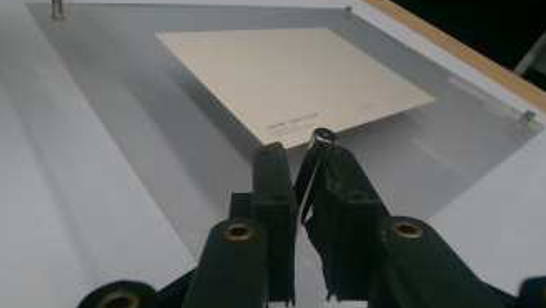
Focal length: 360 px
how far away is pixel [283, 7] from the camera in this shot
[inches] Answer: Around 16.1 in.
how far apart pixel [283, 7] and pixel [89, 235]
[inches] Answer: Around 12.8 in.
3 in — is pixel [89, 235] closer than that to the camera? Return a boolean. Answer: False
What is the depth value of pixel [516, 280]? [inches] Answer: Around 8.8 in.
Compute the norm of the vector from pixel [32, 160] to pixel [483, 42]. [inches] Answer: Around 73.5 in.
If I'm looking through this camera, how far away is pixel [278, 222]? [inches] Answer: Around 3.1 in.
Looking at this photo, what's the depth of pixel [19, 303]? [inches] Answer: Around 6.2 in.
